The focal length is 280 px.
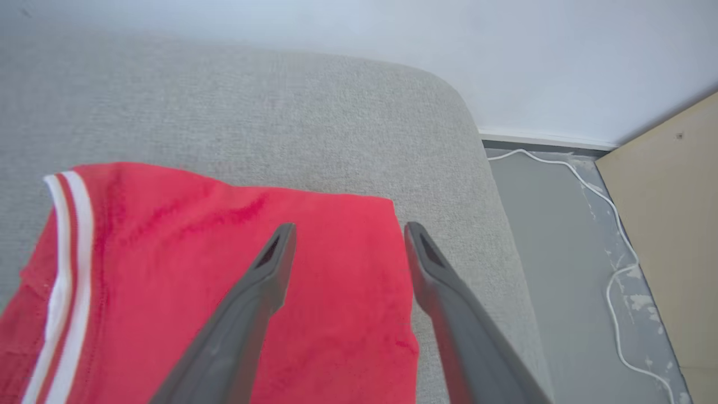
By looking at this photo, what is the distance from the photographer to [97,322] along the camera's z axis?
152mm

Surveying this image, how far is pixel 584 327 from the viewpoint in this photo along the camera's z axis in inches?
22.80

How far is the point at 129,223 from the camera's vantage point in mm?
174

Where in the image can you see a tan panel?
(668, 225)

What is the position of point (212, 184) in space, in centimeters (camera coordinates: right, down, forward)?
(-10.4, -1.1, 19.8)

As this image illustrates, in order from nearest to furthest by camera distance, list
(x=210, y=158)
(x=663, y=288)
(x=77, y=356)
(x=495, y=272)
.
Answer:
(x=77, y=356) < (x=210, y=158) < (x=495, y=272) < (x=663, y=288)

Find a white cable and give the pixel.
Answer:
(617, 217)

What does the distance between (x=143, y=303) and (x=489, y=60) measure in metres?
0.57

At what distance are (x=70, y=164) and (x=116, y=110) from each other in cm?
5.5

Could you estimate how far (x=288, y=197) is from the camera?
0.695ft

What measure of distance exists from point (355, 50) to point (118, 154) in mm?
367

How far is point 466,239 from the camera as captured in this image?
0.24m

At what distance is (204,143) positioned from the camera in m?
0.21

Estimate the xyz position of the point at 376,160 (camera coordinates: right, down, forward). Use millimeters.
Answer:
(17, -35, 249)

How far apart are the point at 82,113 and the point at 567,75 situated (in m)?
0.72

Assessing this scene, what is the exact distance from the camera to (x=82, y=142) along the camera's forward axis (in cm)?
19.4

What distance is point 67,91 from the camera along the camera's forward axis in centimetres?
21.1

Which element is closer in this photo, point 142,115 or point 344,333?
point 344,333

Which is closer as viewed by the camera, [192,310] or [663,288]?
[192,310]
